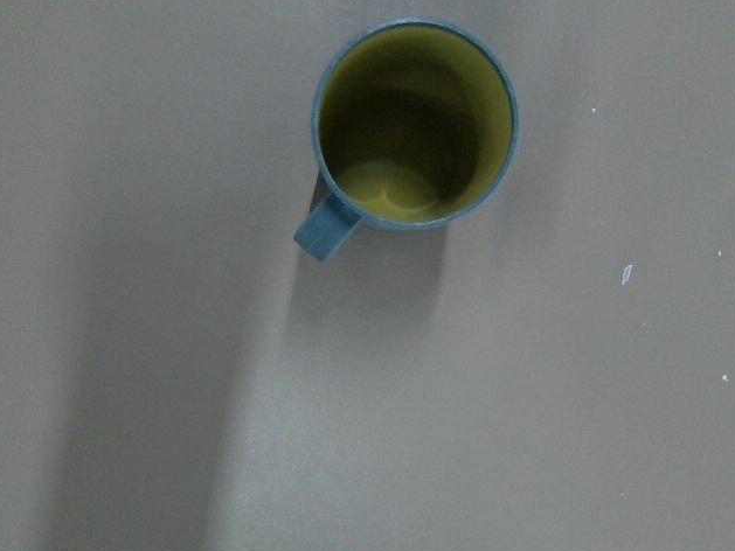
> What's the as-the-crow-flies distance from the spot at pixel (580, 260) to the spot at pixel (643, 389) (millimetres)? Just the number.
90
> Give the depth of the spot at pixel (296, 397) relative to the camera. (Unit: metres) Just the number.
0.315
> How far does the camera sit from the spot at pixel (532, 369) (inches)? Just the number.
12.8
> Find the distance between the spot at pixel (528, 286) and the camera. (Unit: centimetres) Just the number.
32.3
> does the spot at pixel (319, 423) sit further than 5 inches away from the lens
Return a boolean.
True
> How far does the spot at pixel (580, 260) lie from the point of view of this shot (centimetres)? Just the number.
32.5
